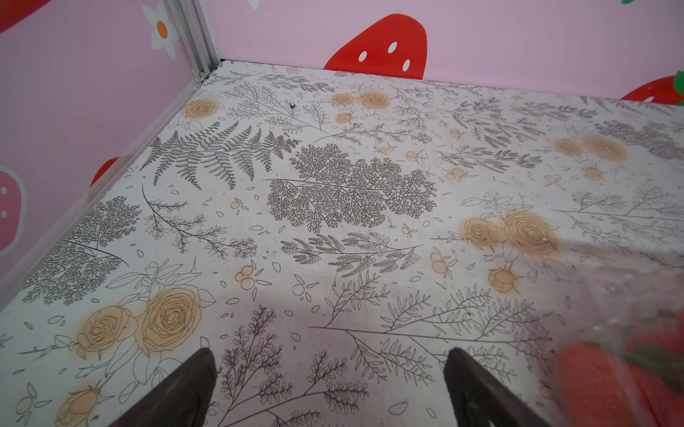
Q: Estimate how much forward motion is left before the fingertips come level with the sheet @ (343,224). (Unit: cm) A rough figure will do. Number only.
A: 13
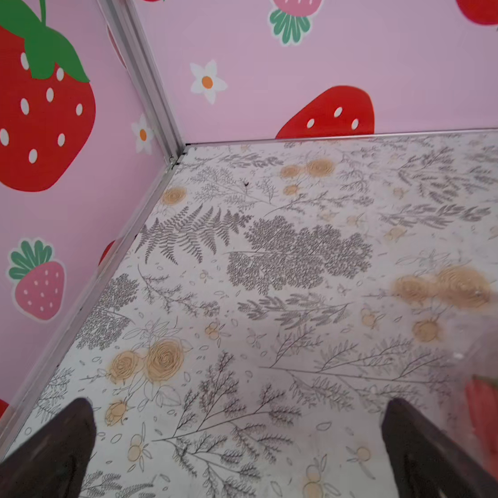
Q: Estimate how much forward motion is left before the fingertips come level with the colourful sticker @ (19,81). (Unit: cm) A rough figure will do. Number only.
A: 30
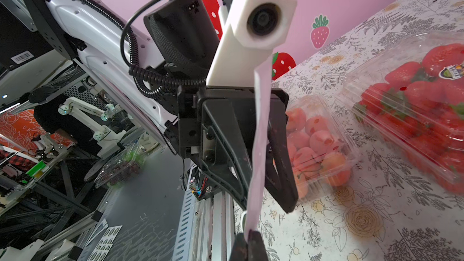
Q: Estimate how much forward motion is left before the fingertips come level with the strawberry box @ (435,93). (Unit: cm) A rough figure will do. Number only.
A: 16
